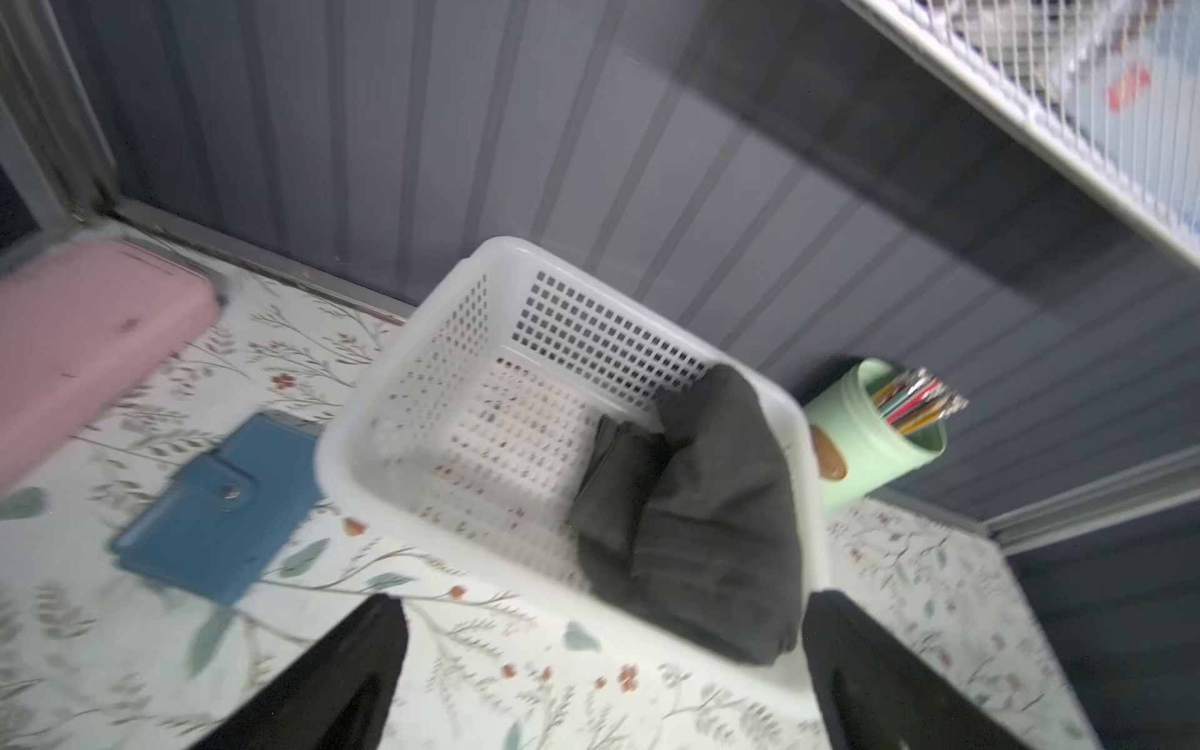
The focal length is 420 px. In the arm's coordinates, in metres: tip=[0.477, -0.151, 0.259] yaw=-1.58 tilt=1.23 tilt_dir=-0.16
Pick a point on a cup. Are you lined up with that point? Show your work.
Cup: at (869, 447)
Spot straight below the gripper: (443, 715)
Offset right in the picture ~ 0.321 m
Offset up in the picture ~ 0.185 m
Picture right, in the arm's axes = (cos(yaw), sin(yaw)) = (cos(-1.58), sin(-1.58)) = (-0.009, -1.000)
Picture up, in the arm's axes = (-sin(yaw), cos(yaw)) = (1.000, -0.009)
Move = offset right * picture right + offset up * picture up = 0.321 * (-0.009, -1.000) + 0.185 * (1.000, -0.009) = (0.182, -0.323) m
New position = tip + move = (0.477, -0.151) + (0.182, -0.323) = (0.659, -0.474) m
Distance to move = sqrt(0.182**2 + (-0.323)**2) = 0.371 m
Lined up (within 0.02 m)? 0.371 >= 0.02, so no
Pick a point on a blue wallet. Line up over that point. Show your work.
Blue wallet: at (222, 507)
Spot straight below the gripper: (443, 715)
Offset right in the picture ~ -0.159 m
Offset up in the picture ~ 0.091 m
Picture right, in the arm's axes = (cos(yaw), sin(yaw)) = (cos(-1.58), sin(-1.58)) = (-0.009, -1.000)
Picture up, in the arm's axes = (-sin(yaw), cos(yaw)) = (1.000, -0.009)
Move = offset right * picture right + offset up * picture up = -0.159 * (-0.009, -1.000) + 0.091 * (1.000, -0.009) = (0.092, 0.158) m
New position = tip + move = (0.477, -0.151) + (0.092, 0.158) = (0.569, 0.007) m
Distance to move = sqrt(0.092**2 + 0.158**2) = 0.183 m
Lined up before moving (within 0.02 m)? 0.183 >= 0.02, so no
